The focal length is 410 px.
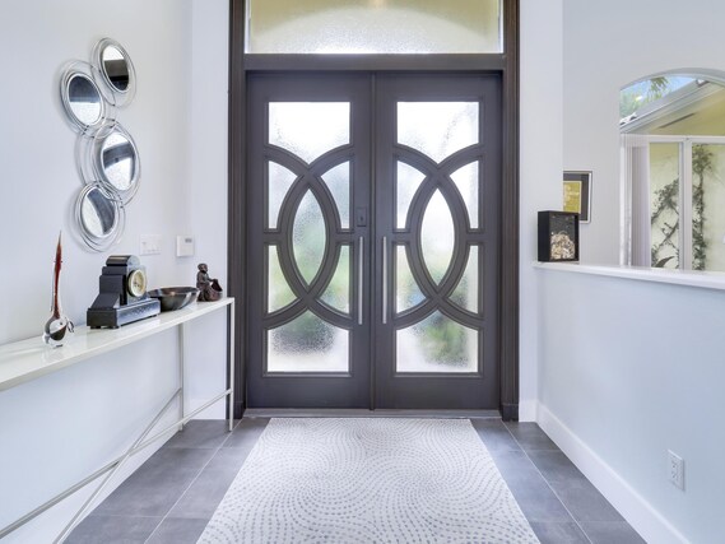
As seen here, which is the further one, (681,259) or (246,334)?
(681,259)

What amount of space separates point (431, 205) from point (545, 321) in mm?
1026

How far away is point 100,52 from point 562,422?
2909 mm

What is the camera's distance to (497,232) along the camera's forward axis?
2716 mm

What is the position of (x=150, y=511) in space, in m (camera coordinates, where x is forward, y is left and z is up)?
(1.72, 0.88, -1.00)

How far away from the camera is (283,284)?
2770mm

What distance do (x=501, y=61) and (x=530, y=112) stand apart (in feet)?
1.23

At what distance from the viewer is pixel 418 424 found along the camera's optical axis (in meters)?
2.56

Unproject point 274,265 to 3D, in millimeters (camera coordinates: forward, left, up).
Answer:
(2766, 591, 43)

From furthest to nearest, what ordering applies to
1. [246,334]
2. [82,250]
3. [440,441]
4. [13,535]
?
[246,334]
[440,441]
[82,250]
[13,535]

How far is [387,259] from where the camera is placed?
2.73 m

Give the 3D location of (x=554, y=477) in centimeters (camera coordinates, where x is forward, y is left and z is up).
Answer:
(197, -92, -99)

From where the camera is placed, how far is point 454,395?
9.01 feet

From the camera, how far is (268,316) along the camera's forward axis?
9.06 ft

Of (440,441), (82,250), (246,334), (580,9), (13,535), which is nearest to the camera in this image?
(13,535)

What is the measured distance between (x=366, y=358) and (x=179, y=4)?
2468 millimetres

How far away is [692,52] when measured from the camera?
3453 millimetres

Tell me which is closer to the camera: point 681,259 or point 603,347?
point 603,347

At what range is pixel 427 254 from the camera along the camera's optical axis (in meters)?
2.75

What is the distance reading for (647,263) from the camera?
11.6 ft

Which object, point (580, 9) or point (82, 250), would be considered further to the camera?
point (580, 9)

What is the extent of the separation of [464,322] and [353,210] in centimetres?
105

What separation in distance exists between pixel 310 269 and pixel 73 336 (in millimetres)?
1499
